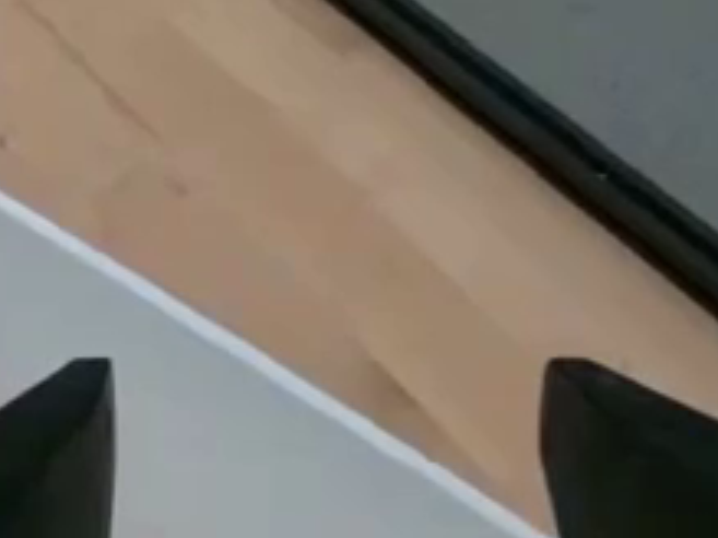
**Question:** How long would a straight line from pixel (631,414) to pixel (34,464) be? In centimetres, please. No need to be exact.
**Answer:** 5 centimetres.

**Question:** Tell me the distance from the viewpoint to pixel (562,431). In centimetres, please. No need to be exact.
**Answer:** 10 centimetres.

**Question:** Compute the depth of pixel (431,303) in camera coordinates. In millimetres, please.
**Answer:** 454 millimetres.

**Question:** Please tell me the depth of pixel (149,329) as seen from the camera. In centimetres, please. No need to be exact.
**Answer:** 20 centimetres.

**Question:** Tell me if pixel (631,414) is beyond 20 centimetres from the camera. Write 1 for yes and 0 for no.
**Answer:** 0

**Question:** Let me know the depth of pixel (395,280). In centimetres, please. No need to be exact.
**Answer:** 46 centimetres.

